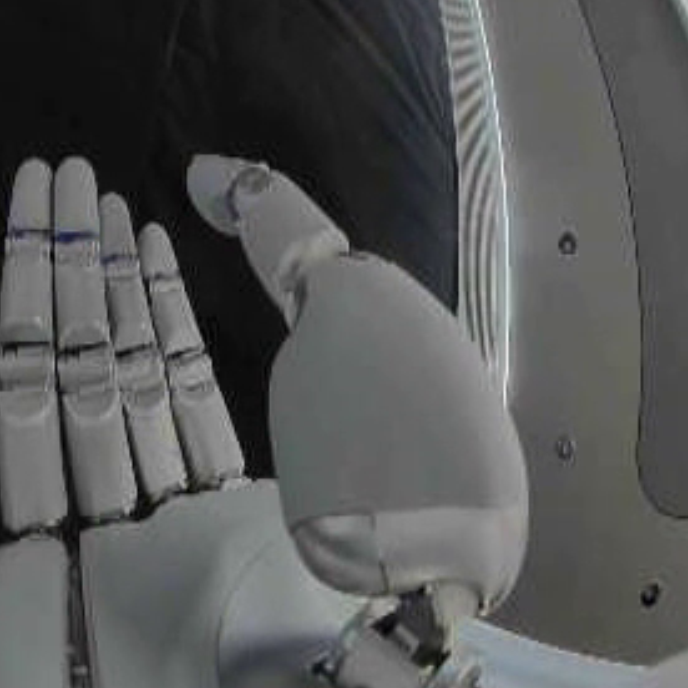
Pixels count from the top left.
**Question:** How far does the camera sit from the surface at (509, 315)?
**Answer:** 155.5 cm

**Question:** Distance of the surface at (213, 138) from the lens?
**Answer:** 54.5 cm

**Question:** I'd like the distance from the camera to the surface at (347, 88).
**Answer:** 83.3 cm

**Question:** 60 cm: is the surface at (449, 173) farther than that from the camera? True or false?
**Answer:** true

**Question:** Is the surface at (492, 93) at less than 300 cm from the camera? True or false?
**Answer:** true

